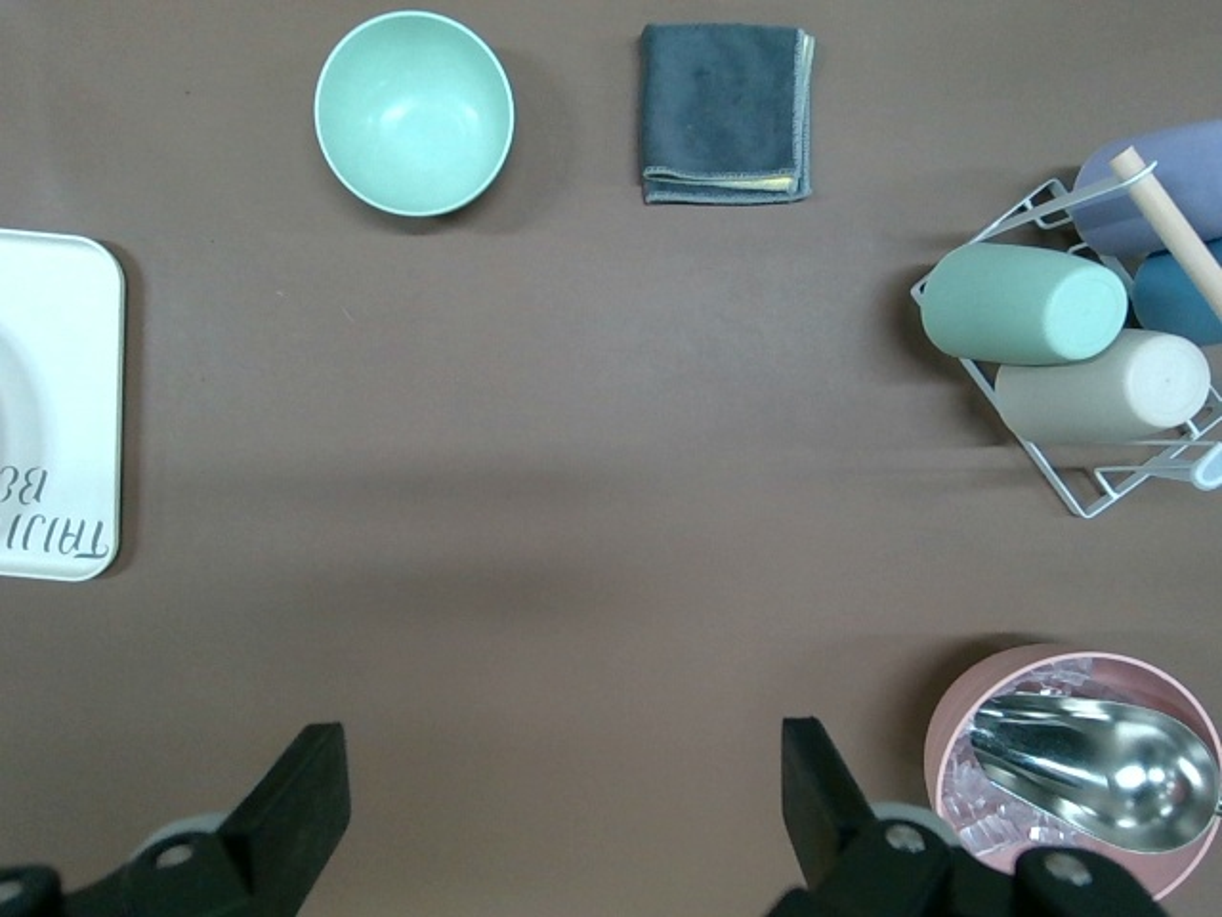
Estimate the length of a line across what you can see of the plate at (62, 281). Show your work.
True span ≈ 26.6 cm
Opposite edges: (62, 235), (62, 579)
Span in the image = 579 - 235 = 344 px
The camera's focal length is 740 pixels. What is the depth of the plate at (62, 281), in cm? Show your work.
Depth = focal length × true span / span in the image = 740 × 26.6 / 344 = 57.2 cm
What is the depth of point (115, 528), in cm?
57.6
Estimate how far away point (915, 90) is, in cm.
54.3
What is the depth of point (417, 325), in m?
0.56
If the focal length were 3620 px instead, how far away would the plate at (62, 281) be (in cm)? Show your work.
Depth = focal length × true span / span in the image = 3620 × 26.6 / 344 = 279.9 cm
